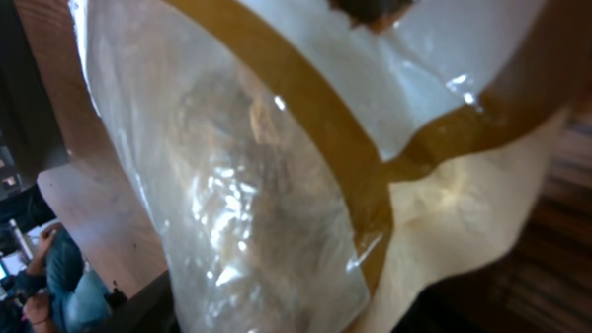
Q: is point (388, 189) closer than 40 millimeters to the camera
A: No.
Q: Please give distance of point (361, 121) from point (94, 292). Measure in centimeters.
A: My estimate is 196.8 centimeters.
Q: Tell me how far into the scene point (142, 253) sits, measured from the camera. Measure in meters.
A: Roughly 0.284 meters.
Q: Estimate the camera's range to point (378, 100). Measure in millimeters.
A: I'd say 97 millimeters.
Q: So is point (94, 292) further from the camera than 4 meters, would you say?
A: No.
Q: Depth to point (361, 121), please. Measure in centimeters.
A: 10.0 centimeters or so.
